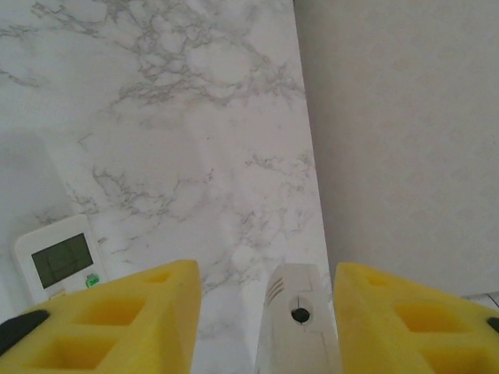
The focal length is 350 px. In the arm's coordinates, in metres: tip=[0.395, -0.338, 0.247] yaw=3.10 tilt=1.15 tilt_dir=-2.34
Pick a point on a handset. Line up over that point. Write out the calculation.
Handset: pixel (61, 261)
Where the gripper would land: left of the image
Offset right in the image ~ 0.046 m
Offset up in the image ~ 0.000 m
Image right, in the arm's axes = (cos(yaw), sin(yaw)) = (cos(3.10), sin(3.10)) = (-0.999, 0.042)
Image up, in the arm's axes = (-sin(yaw), cos(yaw)) = (-0.042, -0.999)
Move = offset right * image right + offset up * image up = 0.046 * (-0.999, 0.042) + 0.000 * (-0.042, -0.999) = (-0.046, 0.002) m
New position = tip + move = (0.395, -0.338) + (-0.046, 0.002) = (0.349, -0.336) m
Length of the move = sqrt((-0.046)**2 + 0.002**2) = 0.046 m
Lined up to begin with (within 0.02 m)? 0.046 >= 0.02, so no
